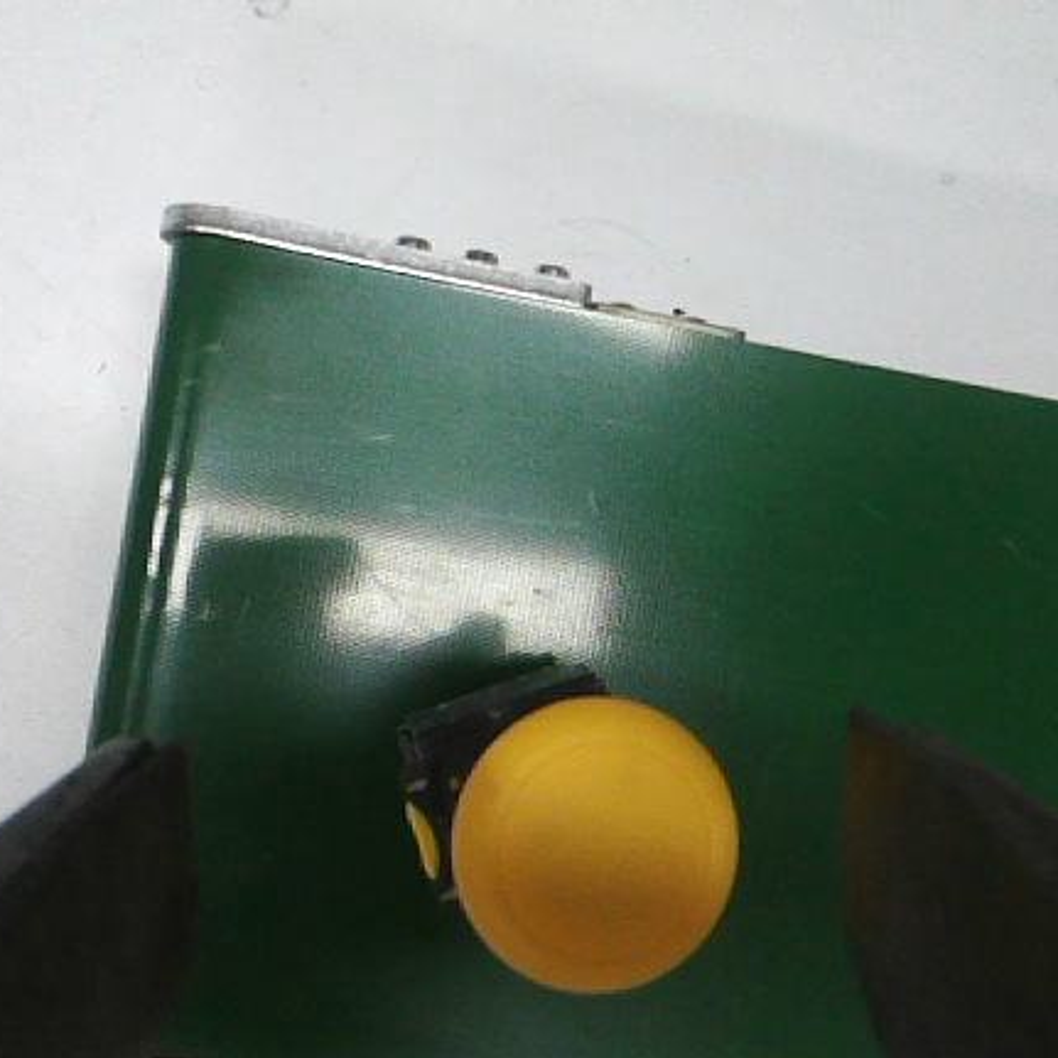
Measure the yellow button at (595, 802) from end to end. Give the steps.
Physical size ≈ 3.8 cm
Edge pixels: (595, 698), (595, 990)
Size in the image = 990 - 698 = 292 px
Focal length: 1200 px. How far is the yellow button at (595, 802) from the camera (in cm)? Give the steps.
Depth = focal length · physical size / size in the image = 1200 · 3.8 / 292 = 15.6 cm
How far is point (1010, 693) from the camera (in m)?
0.248
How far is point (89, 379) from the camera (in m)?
0.281
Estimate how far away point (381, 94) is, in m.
0.291
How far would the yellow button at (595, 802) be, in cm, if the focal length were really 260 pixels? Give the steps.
Depth = focal length · physical size / size in the image = 260 · 3.8 / 292 = 3.4 cm
